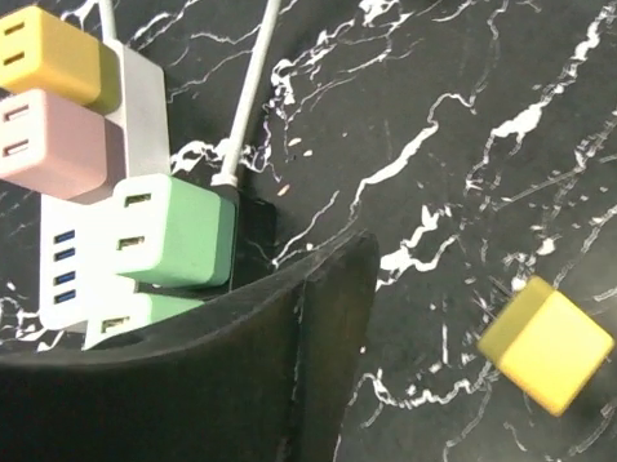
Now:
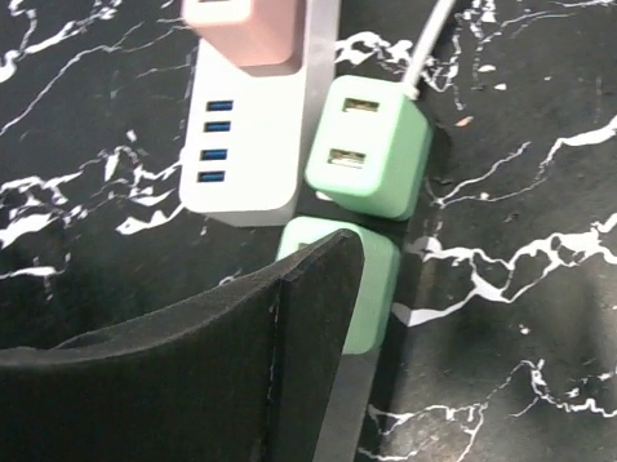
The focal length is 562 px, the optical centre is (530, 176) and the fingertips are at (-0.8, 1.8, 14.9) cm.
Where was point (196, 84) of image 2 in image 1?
[42, 225]
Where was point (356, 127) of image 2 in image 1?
[135, 216]
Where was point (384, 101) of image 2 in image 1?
[154, 190]
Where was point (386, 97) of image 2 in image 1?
[156, 186]
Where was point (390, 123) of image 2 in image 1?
[163, 205]
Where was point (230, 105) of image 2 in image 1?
[72, 234]
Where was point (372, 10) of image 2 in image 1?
[195, 123]
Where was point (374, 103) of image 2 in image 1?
[148, 194]
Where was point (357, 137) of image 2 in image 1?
[136, 224]
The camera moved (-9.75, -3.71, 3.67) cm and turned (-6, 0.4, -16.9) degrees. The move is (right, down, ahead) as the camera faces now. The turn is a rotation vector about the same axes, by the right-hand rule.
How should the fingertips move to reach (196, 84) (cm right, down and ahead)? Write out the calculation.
In image 1: (42, 225)
Lens distortion: small
With the camera's turn undone = (42, 225) rotated by (6, -0.4, 16.9) degrees = (46, 20)
Parallax in x = 46 - 196 = -150 px
Pixels from centre = 46 - 530 = -484 px
Depth = (focal length * move right - pixels from centre * move ahead) / parallax = (562 * (-9.75) - (-484) * 3.67) / (-150) = (-5479.5 - (-1776.28)) / (-150) = -3703.22 / (-150) = 24.7 cm
Right of the camera = (x - centre x) * depth / focal length = (196 - 530) * 24.7 / 562 = -14.7 cm
Down from the camera = (y - centre y) * depth / focal length = (84 - 176) * 24.7 / 562 = -4.0 cm
From the fingertips = (right, down, depth) - fingertips = (-14.7, -4.0, 24.7) - (-0.8, 1.8, 14.9) = (-13.9, -5.8, 9.8) cm
If I closed now, would that point be between the fingertips? no
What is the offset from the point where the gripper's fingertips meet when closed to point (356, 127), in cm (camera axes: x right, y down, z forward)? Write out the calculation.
In image 1: (135, 216)
Lens distortion: small
With the camera's turn undone = (135, 216) rotated by (6, -0.4, 16.9) degrees = (140, 39)
Parallax in x = 140 - 356 = -216 px
Pixels from centre = 140 - 530 = -390 px
Depth = (focal length * move right - pixels from centre * move ahead) / parallax = (562 * (-9.75) - (-390) * 3.67) / (-216) = (-5479.5 - (-1431.3)) / (-216) = -4048.2 / (-216) = 18.7 cm
Right of the camera = (x - centre x) * depth / focal length = (356 - 530) * 18.7 / 562 = -5.8 cm
Down from the camera = (y - centre y) * depth / focal length = (127 - 176) * 18.7 / 562 = -1.6 cm
From the fingertips = (right, down, depth) - fingertips = (-5.8, -1.6, 18.7) - (-0.8, 1.8, 14.9) = (-5.0, -3.4, 3.8) cm
If I closed now, would that point be between the fingertips? no
